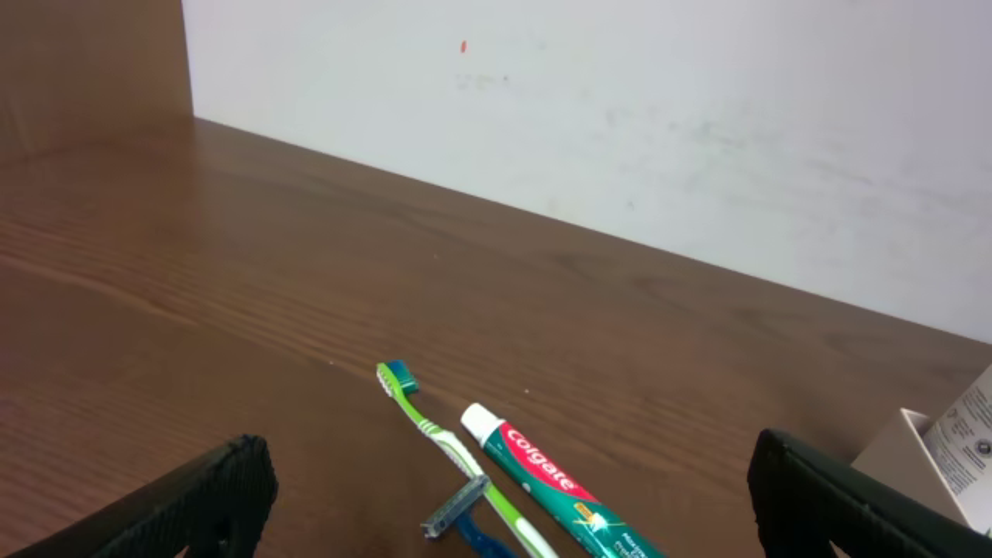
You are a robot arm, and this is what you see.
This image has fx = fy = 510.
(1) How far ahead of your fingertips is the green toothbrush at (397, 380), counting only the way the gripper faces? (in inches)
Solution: 7.6 in
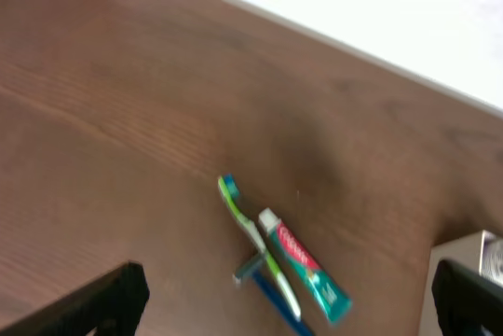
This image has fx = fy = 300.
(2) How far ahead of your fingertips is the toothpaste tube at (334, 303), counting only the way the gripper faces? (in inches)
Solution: 6.6 in
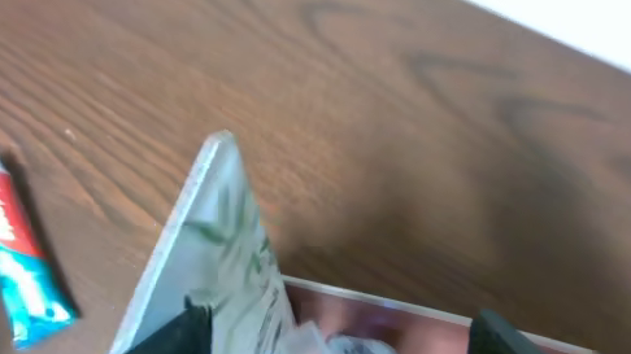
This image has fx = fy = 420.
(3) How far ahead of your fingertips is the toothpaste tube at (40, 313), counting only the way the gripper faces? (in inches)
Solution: 5.2 in
